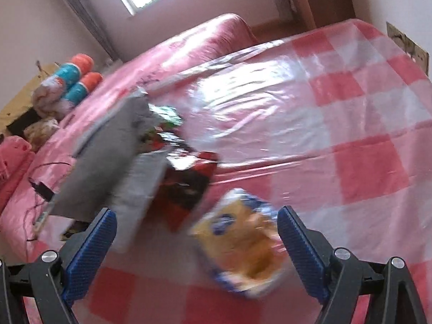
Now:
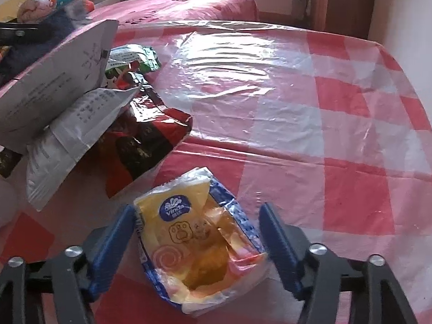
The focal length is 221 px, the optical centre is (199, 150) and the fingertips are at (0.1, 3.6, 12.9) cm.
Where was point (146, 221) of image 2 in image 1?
[204, 240]
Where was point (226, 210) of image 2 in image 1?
[260, 213]
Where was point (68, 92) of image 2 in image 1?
[117, 163]
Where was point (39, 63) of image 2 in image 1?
[89, 146]
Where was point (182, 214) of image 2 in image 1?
[229, 226]
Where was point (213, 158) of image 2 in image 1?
[245, 179]
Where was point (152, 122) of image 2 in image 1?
[192, 167]
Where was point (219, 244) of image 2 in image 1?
[261, 238]
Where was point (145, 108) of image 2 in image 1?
[182, 158]
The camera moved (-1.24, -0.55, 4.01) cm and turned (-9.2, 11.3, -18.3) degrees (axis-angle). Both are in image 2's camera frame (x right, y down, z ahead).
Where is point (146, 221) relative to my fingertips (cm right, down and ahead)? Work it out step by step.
Same point in image 1: (204, 240)
Lens distortion: too large to triangulate
Estimated depth ≈ 11.2 cm
Right of the camera ≈ -2.8 cm
Down from the camera ≈ 3.8 cm
From the fingertips = (right, down, depth) − fingertips = (-2.8, 3.8, 11.2) − (0.1, 3.6, 12.9) = (-2.9, 0.2, -1.7) cm
Would closing now pinch that exact spot? maybe
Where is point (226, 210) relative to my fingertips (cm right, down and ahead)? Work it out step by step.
Same point in image 1: (260, 213)
Lens distortion: too large to triangulate
Estimated depth ≈ 11.3 cm
Right of the camera = (x − centre x) × depth ÷ focal length = (226 − 199) × 11.3 ÷ 221 = 1.4 cm
Down from the camera = (y − centre y) × depth ÷ focal length = (210 − 150) × 11.3 ÷ 221 = 3.1 cm
From the fingertips = (right, down, depth) − fingertips = (1.4, 3.1, 11.3) − (0.1, 3.6, 12.9) = (1.3, -0.5, -1.6) cm
Would closing now pinch that exact spot? yes
